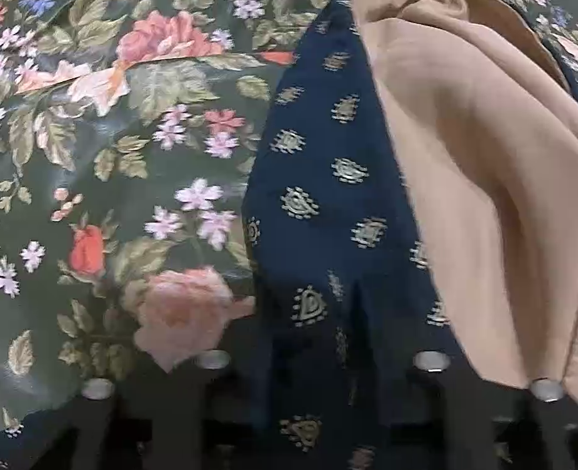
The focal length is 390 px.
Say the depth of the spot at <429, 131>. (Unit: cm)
Roughly 14.2 centimetres
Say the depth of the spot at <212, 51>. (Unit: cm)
Roughly 21.2 centimetres
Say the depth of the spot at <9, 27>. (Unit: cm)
Roughly 15.8 centimetres
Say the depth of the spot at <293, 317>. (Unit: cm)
Roughly 10.8 centimetres
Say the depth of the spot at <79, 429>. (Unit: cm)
Roughly 5.9 centimetres
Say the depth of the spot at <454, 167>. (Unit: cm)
Roughly 13.7 centimetres
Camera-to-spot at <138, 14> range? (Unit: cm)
Roughly 19.3 centimetres
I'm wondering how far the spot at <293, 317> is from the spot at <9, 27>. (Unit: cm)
Roughly 22.6 centimetres
